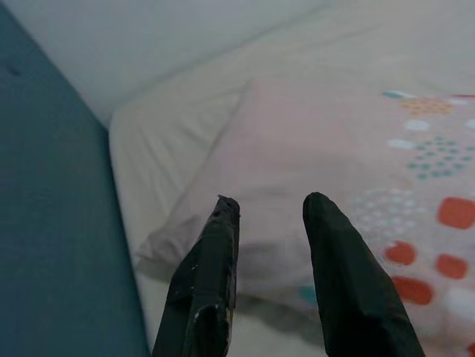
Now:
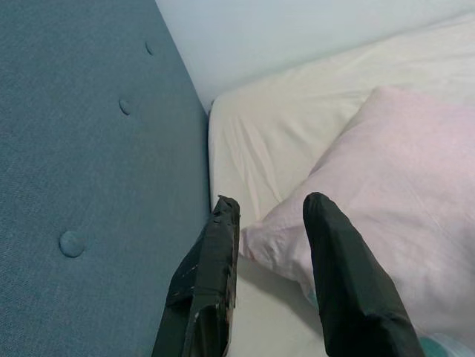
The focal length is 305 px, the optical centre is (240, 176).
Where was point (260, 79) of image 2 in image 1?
[155, 87]
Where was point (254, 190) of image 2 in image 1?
[161, 195]
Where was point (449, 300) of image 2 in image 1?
[308, 249]
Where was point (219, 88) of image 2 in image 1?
[116, 103]
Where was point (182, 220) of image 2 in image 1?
[85, 240]
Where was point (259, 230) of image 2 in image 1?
[162, 231]
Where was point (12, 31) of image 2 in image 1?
out of view
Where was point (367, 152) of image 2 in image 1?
[239, 141]
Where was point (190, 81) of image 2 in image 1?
[81, 100]
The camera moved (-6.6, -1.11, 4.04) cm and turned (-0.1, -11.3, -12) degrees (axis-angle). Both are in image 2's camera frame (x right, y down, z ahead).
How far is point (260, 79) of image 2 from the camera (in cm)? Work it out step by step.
Match in image 1: (155, 87)
Lens distortion: small
Without the rotation = (155, 87) rotated by (0.1, 11.3, 12) degrees = (236, 80)
Shift in x = 236 - 260 = -24 px
Pixels from centre = 236 - 240 = -4 px
Depth = (focal length * move right - pixels from centre * move ahead) / shift = (305 * (-6.6) - (-4) * 4.04) / (-24) = (-2013 - (-16.16)) / (-24) = -1996.84 / (-24) = 83.2 cm
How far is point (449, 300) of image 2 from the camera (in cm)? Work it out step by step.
Match in image 1: (308, 249)
Lens distortion: small
Without the rotation = (308, 249) rotated by (0.1, 11.3, 12) degrees = (356, 273)
Shift in x = 356 - 449 = -93 px
Pixels from centre = 356 - 240 = 116 px
Depth = (focal length * move right - pixels from centre * move ahead) / shift = (305 * (-6.6) - 116 * 4.04) / (-93) = (-2013 - 468.64) / (-93) = -2481.64 / (-93) = 26.7 cm
